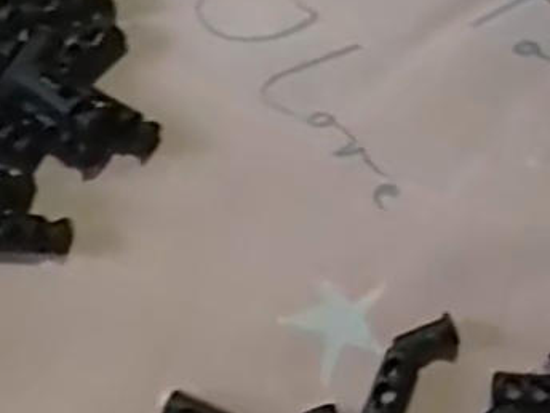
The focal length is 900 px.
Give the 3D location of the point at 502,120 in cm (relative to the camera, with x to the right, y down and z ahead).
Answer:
(6.1, -2.3, 23.7)

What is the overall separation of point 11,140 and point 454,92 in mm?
118

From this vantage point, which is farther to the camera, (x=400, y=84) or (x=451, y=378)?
(x=400, y=84)

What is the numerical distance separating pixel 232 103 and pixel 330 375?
0.08 metres

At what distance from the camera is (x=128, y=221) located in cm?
24.1

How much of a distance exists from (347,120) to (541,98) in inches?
2.09

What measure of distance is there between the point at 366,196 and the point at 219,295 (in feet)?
0.15

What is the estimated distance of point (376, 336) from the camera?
0.728 feet

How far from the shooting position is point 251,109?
0.810ft

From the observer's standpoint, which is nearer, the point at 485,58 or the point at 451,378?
the point at 451,378

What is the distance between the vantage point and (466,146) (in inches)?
9.32

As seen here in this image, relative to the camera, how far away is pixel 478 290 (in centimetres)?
22.5

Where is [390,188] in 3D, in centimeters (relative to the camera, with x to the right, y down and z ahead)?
(3.0, -0.5, 23.5)

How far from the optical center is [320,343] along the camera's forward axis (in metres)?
0.22

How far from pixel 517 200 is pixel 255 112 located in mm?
74

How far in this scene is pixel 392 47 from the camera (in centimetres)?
24.7

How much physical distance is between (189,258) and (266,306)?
24 mm

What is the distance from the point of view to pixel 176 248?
0.24 meters

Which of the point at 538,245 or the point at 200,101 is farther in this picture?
the point at 200,101

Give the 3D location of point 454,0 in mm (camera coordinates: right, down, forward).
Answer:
(50, -58, 248)

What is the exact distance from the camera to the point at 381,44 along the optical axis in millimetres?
247
